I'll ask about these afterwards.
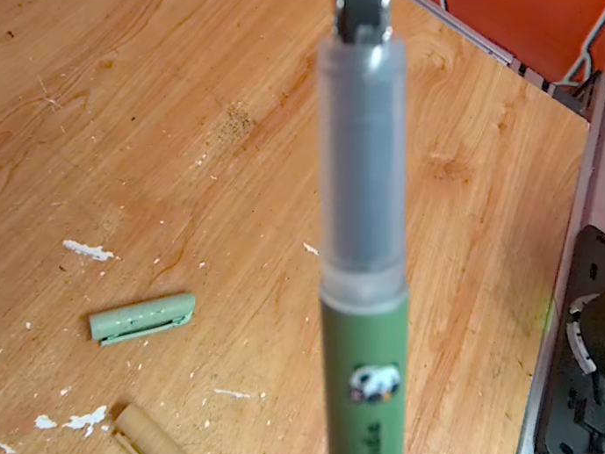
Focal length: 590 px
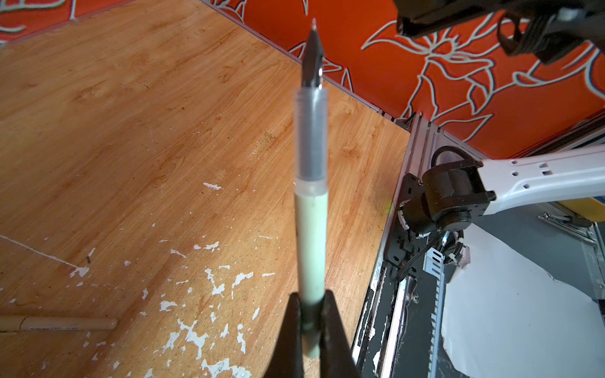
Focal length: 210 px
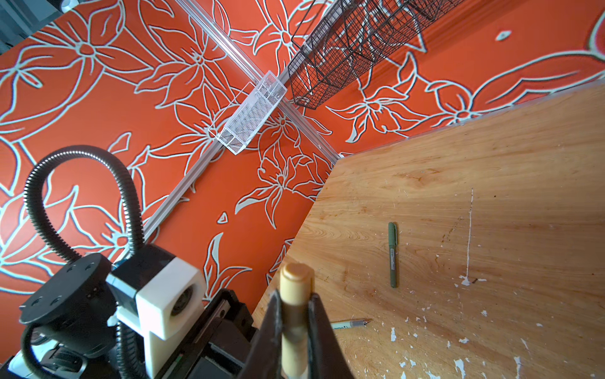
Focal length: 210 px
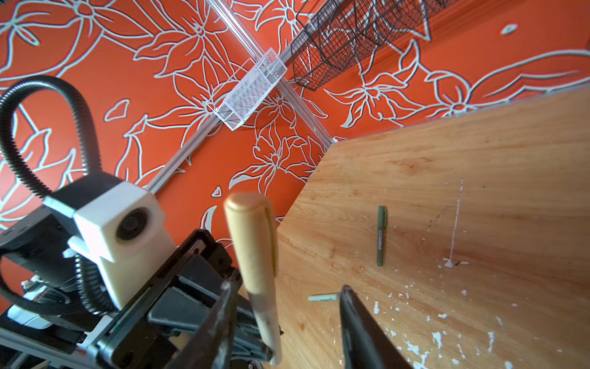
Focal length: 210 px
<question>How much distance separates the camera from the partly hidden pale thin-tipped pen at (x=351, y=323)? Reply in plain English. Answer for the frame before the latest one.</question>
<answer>The depth is 41.7 centimetres.</answer>
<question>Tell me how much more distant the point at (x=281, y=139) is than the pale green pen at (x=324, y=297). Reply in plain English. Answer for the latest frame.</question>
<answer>42.3 centimetres behind.</answer>
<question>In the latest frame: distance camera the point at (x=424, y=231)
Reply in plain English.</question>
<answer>Estimated at 39.8 centimetres.</answer>
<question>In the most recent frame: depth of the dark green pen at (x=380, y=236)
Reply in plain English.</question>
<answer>That's 44.8 centimetres.</answer>
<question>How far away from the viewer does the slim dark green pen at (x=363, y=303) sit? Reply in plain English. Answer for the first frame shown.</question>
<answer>Around 8.0 centimetres.</answer>
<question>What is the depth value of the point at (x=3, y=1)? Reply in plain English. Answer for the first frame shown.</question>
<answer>Looks like 42.6 centimetres.</answer>
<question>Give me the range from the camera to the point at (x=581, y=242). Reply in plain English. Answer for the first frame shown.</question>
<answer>About 48.6 centimetres.</answer>
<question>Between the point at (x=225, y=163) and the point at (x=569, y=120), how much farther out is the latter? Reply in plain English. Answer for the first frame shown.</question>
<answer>Close to 13.5 centimetres.</answer>
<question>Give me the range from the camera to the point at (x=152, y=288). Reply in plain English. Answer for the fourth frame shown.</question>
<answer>It's 15.0 centimetres away.</answer>
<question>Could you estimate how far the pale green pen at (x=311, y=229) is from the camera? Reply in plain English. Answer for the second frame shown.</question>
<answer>Maybe 7.3 centimetres.</answer>
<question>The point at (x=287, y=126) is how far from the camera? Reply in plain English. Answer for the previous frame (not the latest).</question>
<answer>Somewhere near 90.5 centimetres.</answer>
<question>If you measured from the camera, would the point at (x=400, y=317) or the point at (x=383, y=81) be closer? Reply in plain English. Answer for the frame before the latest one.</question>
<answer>The point at (x=400, y=317) sits closer.</answer>
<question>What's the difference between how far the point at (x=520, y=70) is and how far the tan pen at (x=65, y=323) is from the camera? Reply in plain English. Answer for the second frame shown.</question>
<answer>21.2 centimetres.</answer>
